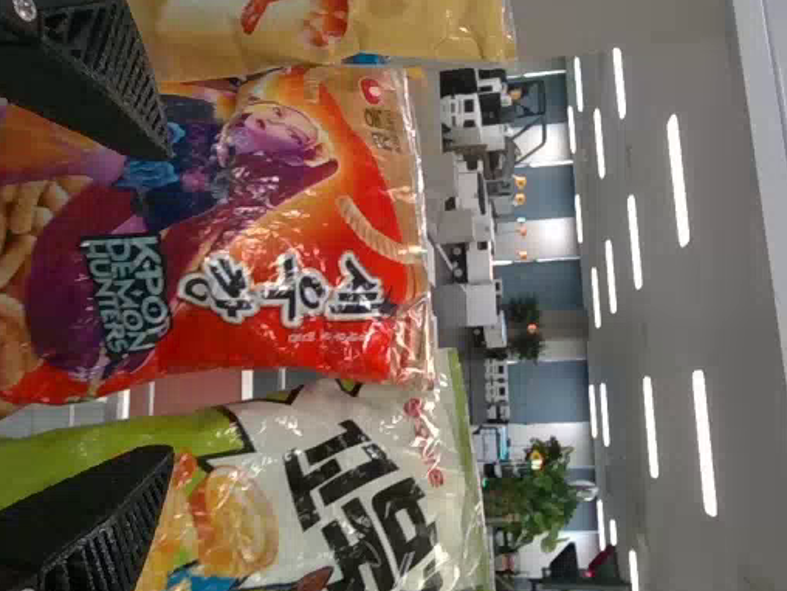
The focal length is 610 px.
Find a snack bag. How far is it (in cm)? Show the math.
Location: (267, 248)
Edge pixels: (168, 85), (199, 369)
Size in the image = √((199 − 168)² + (369 − 85)²) = 286 px
True size ≈ 12.7 cm
Depth = focal length × true size / size in the image = 610 × 12.7 / 286 = 27.1 cm
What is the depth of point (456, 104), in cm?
773.0
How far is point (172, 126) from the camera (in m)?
0.256
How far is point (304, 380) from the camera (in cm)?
30.3
